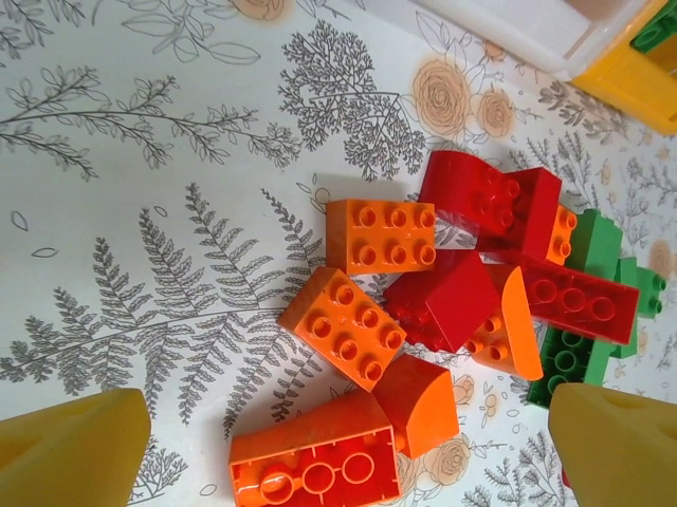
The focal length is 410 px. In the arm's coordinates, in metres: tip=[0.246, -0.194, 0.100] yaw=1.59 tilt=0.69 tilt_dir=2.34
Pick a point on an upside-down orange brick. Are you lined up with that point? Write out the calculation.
Upside-down orange brick: pixel (315, 465)
Going straight down, the gripper lands at: (238, 338)
Error right in the image ~ 0.024 m
Error up in the image ~ -0.050 m
Image right, in the arm's axes = (cos(yaw), sin(yaw)) = (cos(1.59), sin(1.59)) = (-0.019, 1.000)
Image up, in the arm's axes = (-sin(yaw), cos(yaw)) = (-1.000, -0.019)
Move = error right * image right + error up * image up = 0.024 * (-0.019, 1.000) + (-0.050) * (-1.000, -0.019) = (0.050, 0.025) m
Target = tip + move = (0.246, -0.194) + (0.050, 0.025) = (0.296, -0.169) m
Length of the move = sqrt(0.050**2 + 0.025**2) = 0.056 m
Lined up (within 0.02 m)? 0.056 >= 0.02, so no
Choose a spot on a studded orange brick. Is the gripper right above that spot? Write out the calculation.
Studded orange brick: pixel (344, 329)
Going straight down, the gripper lands at: (238, 338)
Error right in the image ~ 0.038 m
Error up in the image ~ 0.003 m
Image right, in the arm's axes = (cos(yaw), sin(yaw)) = (cos(1.59), sin(1.59)) = (-0.019, 1.000)
Image up, in the arm's axes = (-sin(yaw), cos(yaw)) = (-1.000, -0.019)
Move = error right * image right + error up * image up = 0.038 * (-0.019, 1.000) + 0.003 * (-1.000, -0.019) = (-0.004, 0.038) m
Target = tip + move = (0.246, -0.194) + (-0.004, 0.038) = (0.242, -0.156) m
Length of the move = sqrt((-0.004)**2 + 0.038**2) = 0.038 m
Lined up (within 0.02 m)? 0.038 >= 0.02, so no
